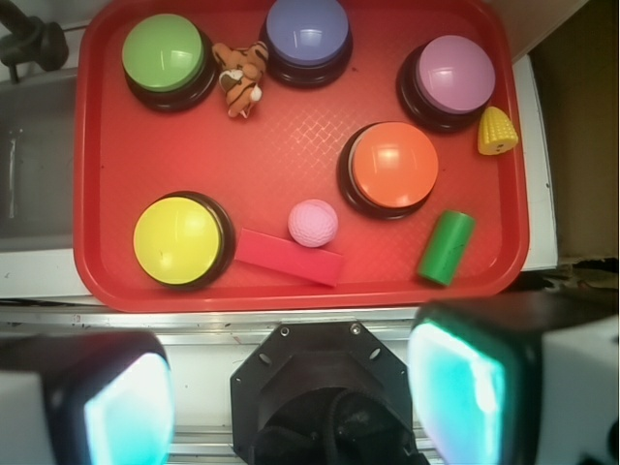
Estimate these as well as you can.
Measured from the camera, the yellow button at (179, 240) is 10.1 inches away.
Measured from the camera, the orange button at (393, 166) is 10.2 inches away.
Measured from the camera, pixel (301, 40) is 10.4 inches away.
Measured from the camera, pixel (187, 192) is 10.9 inches away.
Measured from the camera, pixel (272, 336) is 10.6 inches away.
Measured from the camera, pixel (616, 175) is 9.5 inches away.
